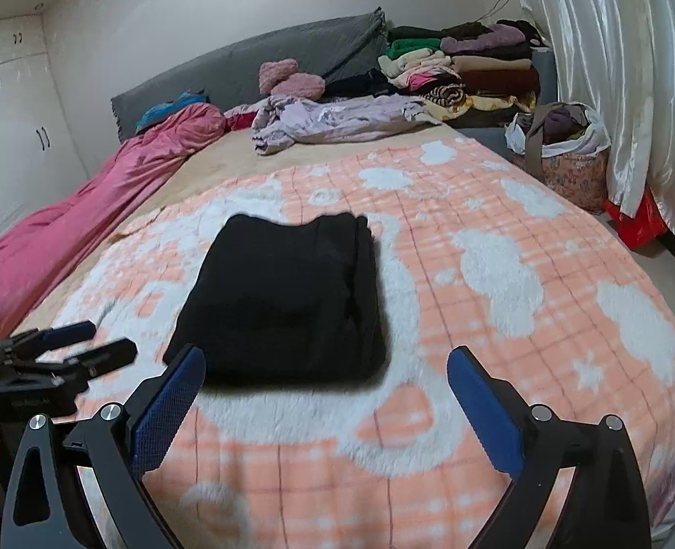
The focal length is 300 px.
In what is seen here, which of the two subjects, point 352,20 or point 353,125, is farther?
point 352,20

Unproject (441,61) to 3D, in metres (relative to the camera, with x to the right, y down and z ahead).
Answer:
(0.593, -1.170, 1.283)

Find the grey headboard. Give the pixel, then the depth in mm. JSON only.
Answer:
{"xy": [255, 60], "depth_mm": 1623}

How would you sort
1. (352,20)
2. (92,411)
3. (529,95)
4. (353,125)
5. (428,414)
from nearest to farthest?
(428,414) < (92,411) < (353,125) < (529,95) < (352,20)

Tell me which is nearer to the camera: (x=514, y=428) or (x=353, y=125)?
(x=514, y=428)

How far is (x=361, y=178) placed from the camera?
0.584 meters

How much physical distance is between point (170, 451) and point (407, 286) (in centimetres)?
28.9

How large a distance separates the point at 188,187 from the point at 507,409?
99.6 centimetres

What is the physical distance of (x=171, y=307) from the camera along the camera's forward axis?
1.227ft

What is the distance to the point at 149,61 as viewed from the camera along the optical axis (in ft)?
5.195

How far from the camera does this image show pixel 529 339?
9.17 inches

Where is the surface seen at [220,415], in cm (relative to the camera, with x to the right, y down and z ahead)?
(-10.3, 12.7, 23.3)

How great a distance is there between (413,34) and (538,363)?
6.026ft

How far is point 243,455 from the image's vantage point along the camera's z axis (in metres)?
0.203

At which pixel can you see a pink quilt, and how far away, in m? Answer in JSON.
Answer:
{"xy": [98, 198], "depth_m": 0.731}

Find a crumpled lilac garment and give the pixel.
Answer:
(329, 122)

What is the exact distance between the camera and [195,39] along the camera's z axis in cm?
156.2

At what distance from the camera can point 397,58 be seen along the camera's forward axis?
1448mm

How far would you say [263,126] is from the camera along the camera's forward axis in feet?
3.603

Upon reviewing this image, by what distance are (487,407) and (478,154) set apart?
0.658 meters
